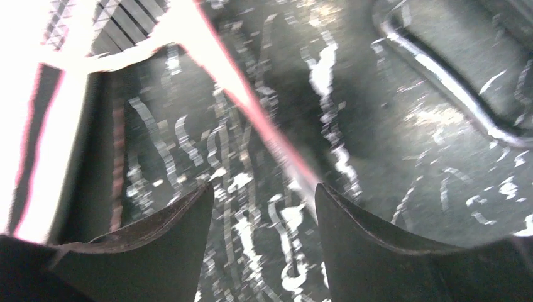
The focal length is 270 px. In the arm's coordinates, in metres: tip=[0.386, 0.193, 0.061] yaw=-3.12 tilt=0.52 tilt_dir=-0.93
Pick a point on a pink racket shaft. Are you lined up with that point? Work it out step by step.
Pink racket shaft: at (251, 107)
Going straight down, the gripper lands at: (285, 156)
Gap right in the picture ≈ -0.023 m
Gap up in the picture ≈ 0.034 m
Picture right, in the arm's axes = (cos(yaw), sin(yaw)) = (cos(-3.12), sin(-3.12)) = (-1.000, -0.022)
Picture up, in the arm's axes = (-sin(yaw), cos(yaw)) = (0.022, -1.000)
Move = gap right · picture right + gap up · picture up = -0.023 · (-1.000, -0.022) + 0.034 · (0.022, -1.000) = (0.024, -0.033) m
New position = tip + move = (0.386, 0.193) + (0.024, -0.033) = (0.410, 0.160) m
Distance to move = √(0.024² + (-0.033)²) = 0.041 m
Lined up (within 0.02 m)? 0.041 ≥ 0.02, so no
